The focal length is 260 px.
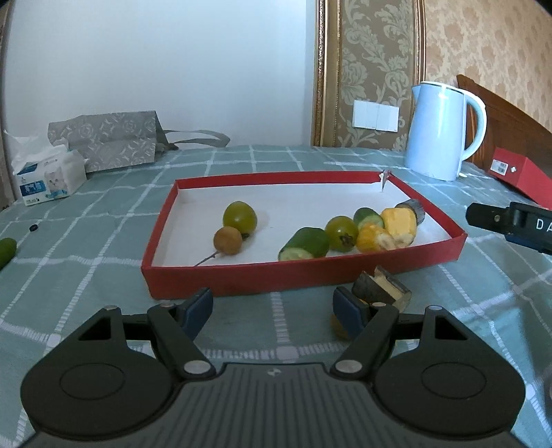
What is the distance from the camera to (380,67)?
2.138 ft

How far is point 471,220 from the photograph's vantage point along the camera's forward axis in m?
0.158

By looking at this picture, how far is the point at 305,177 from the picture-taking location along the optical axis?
36.0cm

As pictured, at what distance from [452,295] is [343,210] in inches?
6.84

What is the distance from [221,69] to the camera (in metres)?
0.673

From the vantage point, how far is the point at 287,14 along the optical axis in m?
0.607

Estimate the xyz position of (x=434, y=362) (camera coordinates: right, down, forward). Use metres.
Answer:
(0.044, 0.037, 0.054)

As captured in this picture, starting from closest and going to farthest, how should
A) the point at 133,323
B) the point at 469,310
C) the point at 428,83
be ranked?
1. the point at 133,323
2. the point at 469,310
3. the point at 428,83

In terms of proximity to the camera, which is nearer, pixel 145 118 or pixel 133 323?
pixel 133 323

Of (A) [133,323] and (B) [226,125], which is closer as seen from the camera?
(A) [133,323]

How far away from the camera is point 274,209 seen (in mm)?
318

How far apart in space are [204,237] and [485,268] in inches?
12.71

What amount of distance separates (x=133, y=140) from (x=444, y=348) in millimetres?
594

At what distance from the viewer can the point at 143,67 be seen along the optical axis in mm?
620

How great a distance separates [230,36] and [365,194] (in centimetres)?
65.6

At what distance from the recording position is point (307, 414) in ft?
0.145

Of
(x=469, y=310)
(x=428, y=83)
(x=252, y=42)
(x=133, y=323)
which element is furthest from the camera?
(x=252, y=42)

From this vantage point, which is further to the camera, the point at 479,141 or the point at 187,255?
the point at 479,141

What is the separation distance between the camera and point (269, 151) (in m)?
0.596

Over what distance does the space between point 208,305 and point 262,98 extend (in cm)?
76.0

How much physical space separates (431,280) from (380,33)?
2.606ft

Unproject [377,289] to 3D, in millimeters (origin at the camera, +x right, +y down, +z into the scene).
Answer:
(71, 41, 163)

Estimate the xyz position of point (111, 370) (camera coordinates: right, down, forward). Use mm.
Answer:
(-43, 37, 51)
